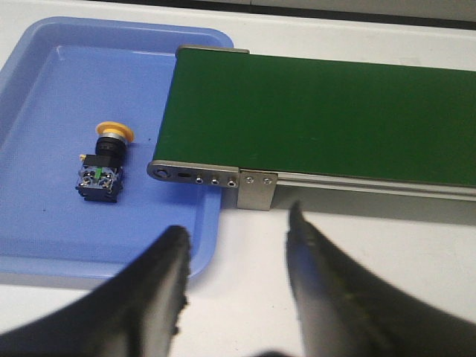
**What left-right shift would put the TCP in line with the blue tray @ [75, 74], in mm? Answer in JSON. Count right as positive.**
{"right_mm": -197}

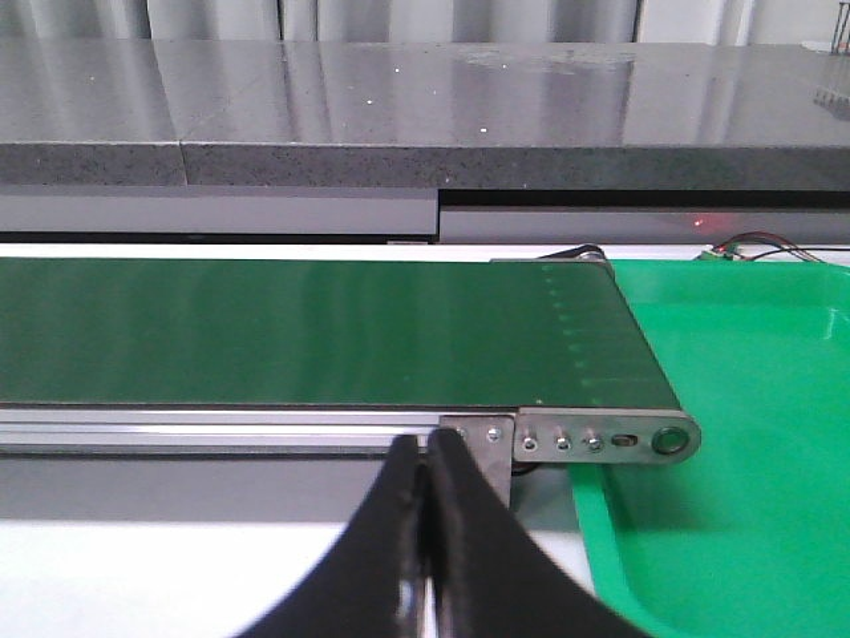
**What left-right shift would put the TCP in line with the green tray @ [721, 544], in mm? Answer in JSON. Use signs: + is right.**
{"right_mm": 138}

